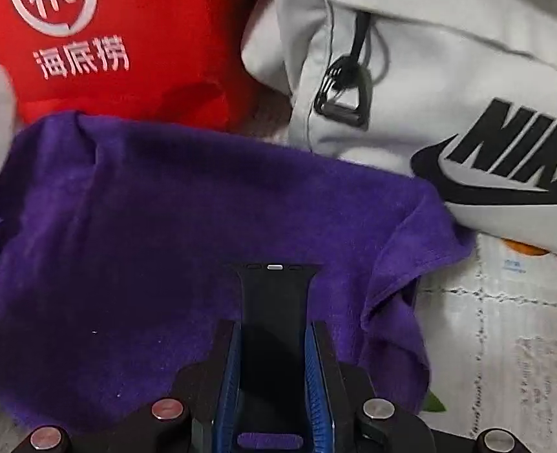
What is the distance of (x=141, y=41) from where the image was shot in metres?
0.24

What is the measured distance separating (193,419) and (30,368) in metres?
0.18

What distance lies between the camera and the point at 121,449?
62 mm

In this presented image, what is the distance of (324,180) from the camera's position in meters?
0.24

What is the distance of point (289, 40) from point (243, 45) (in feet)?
0.15

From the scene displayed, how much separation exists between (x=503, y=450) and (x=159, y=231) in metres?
0.23

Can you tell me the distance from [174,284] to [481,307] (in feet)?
0.59

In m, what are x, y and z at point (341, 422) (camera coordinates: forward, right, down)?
(0.075, 0.013, 0.041)

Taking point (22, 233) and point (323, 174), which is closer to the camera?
point (323, 174)

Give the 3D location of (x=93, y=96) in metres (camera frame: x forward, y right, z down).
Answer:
(0.288, -0.150, -0.106)

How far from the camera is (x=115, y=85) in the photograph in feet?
0.90

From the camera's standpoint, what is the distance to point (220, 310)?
21.5cm

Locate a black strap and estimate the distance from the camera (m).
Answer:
(274,309), 0.118 m

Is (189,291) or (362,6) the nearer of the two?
(362,6)

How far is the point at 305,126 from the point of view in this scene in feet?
0.78

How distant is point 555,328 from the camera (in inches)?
7.54

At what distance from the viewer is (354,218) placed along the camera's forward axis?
0.24 m

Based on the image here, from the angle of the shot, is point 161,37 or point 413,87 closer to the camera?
point 413,87
